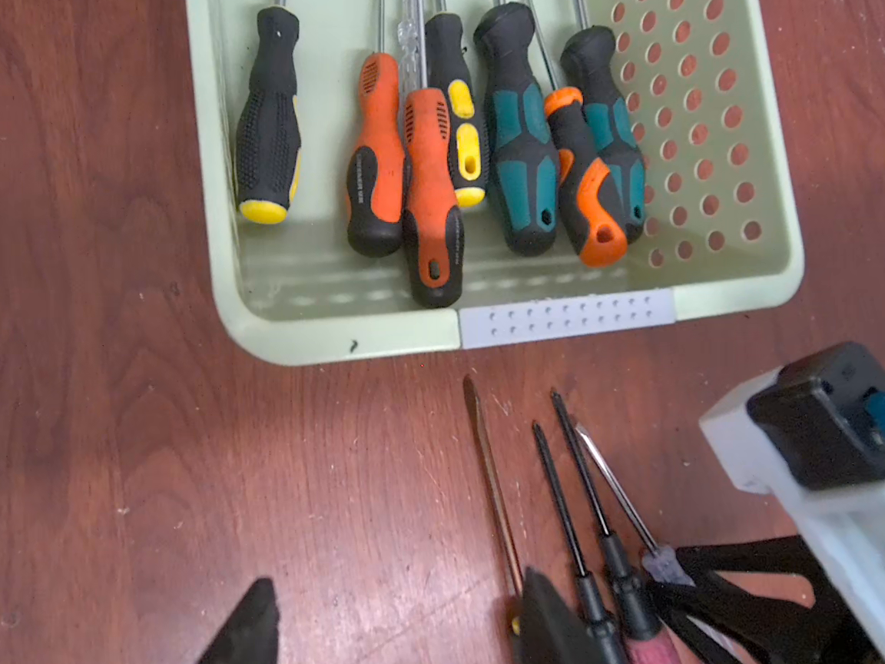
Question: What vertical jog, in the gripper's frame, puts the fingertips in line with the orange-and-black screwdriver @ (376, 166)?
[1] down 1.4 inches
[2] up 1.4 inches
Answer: [2]

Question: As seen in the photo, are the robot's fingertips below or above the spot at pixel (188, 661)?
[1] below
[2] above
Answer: [2]

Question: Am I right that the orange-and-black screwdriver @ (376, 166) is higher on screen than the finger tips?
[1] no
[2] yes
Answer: [2]

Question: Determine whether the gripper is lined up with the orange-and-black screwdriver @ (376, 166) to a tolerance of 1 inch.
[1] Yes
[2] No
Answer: [2]

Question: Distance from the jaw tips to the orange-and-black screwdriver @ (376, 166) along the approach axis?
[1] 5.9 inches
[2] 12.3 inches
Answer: [1]

